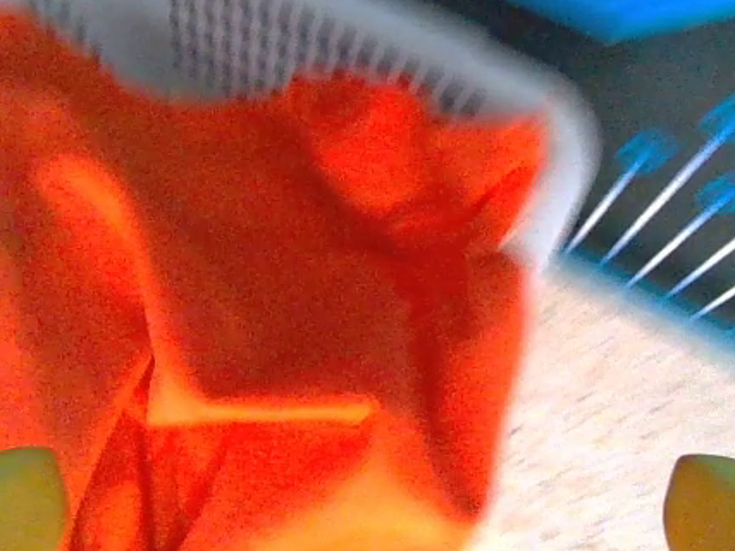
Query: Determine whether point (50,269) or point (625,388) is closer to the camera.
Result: Point (50,269).
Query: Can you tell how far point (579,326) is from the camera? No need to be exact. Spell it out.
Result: Three hundred forty-two millimetres.
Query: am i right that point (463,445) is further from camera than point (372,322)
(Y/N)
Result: N.
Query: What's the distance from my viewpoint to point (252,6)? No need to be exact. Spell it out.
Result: Three hundred one millimetres.
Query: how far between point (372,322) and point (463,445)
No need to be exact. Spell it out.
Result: Fifty millimetres.
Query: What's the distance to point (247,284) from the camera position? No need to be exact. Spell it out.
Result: Two hundred twenty-eight millimetres.
